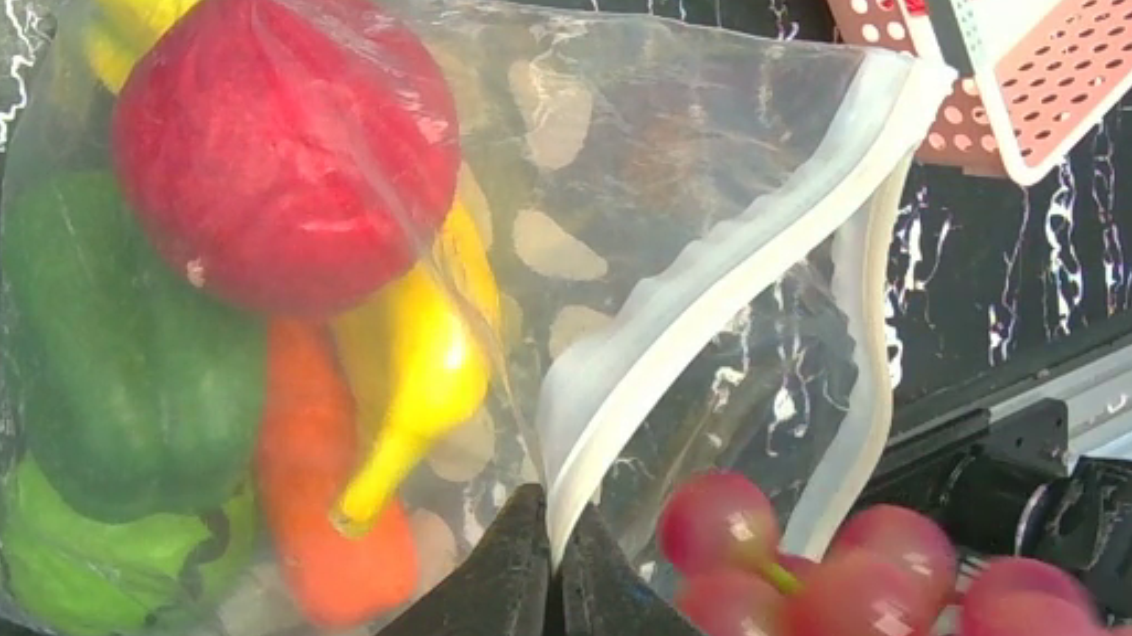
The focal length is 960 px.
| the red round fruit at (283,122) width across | 66 mm |
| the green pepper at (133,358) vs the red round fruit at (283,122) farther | The green pepper |
